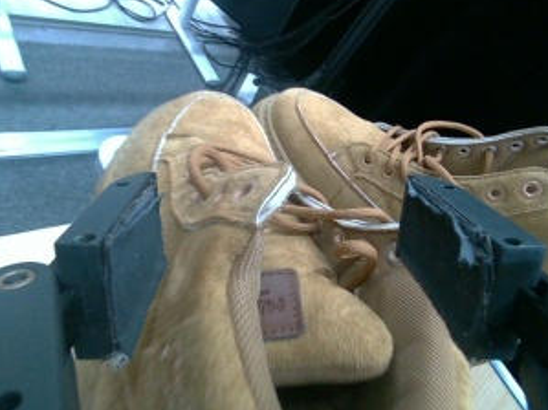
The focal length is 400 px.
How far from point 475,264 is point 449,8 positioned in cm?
144.2

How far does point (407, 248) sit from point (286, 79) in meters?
1.755

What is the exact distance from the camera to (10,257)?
0.353 m

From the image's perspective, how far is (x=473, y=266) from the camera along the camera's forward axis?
3.16 inches

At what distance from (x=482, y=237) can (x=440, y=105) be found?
1.450 m

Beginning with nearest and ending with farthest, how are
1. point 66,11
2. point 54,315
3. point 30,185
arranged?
1. point 54,315
2. point 30,185
3. point 66,11

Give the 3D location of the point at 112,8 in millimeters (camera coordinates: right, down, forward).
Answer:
(-687, -839, 1657)

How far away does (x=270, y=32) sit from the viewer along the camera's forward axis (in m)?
1.724

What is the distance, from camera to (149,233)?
9.5 cm

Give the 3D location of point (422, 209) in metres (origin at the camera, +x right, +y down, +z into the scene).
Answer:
(0.036, 0.001, 0.099)

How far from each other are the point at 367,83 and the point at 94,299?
1.585 meters

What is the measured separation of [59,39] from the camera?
55.14 inches

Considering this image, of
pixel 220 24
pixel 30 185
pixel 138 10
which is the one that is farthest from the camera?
pixel 220 24

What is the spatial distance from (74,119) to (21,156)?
0.222 m

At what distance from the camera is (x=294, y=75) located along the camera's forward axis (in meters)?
1.729

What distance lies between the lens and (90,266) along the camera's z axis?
0.072 meters

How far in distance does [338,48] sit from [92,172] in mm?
981

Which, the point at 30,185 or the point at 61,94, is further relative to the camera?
the point at 61,94

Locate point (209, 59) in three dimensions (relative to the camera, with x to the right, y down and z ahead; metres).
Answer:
(-0.295, -0.668, 1.812)

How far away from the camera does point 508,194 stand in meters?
0.239

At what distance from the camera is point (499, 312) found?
0.078 m

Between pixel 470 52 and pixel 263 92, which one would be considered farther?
pixel 263 92

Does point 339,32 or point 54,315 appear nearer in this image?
point 54,315
